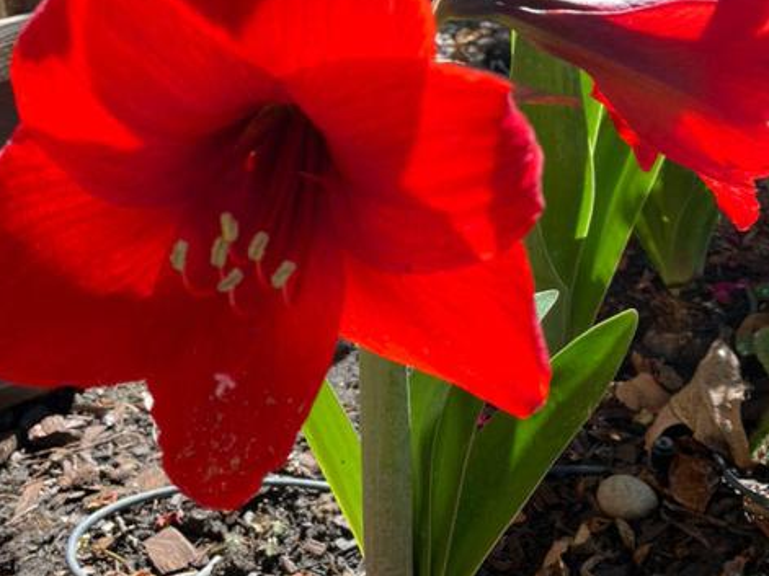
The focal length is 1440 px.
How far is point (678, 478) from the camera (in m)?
0.74
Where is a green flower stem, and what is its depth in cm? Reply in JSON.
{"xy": [389, 516], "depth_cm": 50.5}
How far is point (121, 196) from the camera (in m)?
0.39
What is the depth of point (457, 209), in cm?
35.0
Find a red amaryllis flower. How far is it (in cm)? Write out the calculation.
Location: (250, 183)
Edges: (15, 75), (534, 315)
Size in pixels = sqrt((534 - 15)^2 + (315 - 75)^2) = 572 px
Real size: about 14.8 cm
Distance from the camera = focal length * real size / size in pixels = 1440 * 14.8 / 572 = 37.3 cm
